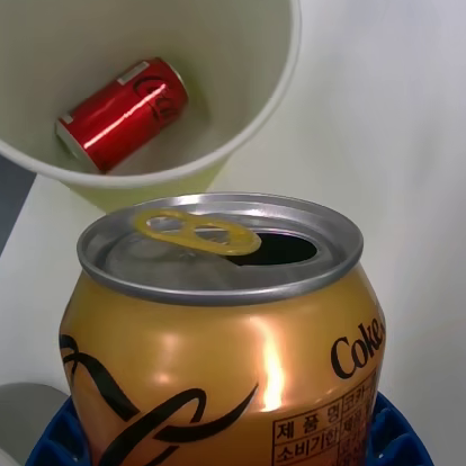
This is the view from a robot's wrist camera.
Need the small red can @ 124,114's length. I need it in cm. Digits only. 12.5
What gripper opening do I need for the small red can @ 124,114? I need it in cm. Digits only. 6.3
